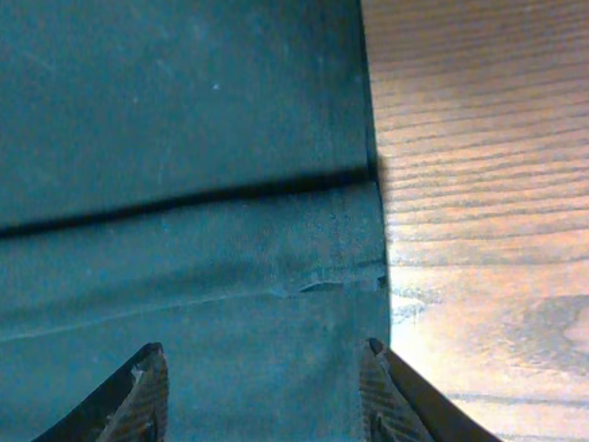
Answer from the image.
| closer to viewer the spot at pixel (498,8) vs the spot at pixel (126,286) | spot at pixel (498,8) |
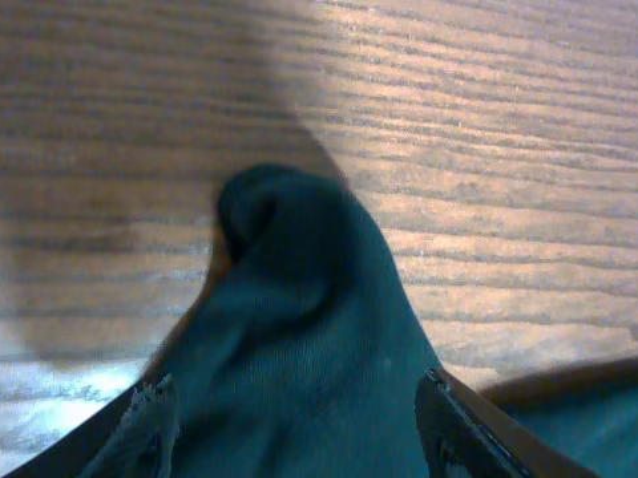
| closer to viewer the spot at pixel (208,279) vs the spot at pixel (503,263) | spot at pixel (208,279) |
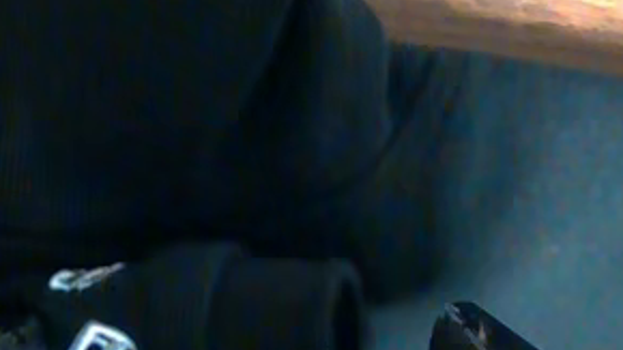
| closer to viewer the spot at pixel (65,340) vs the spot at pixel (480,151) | spot at pixel (65,340) |
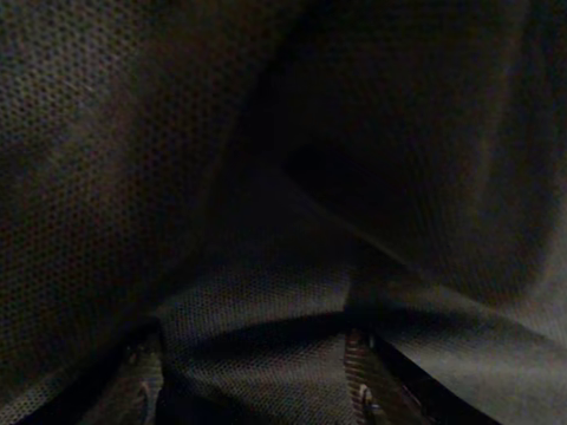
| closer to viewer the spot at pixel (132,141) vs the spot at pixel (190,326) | spot at pixel (132,141) |
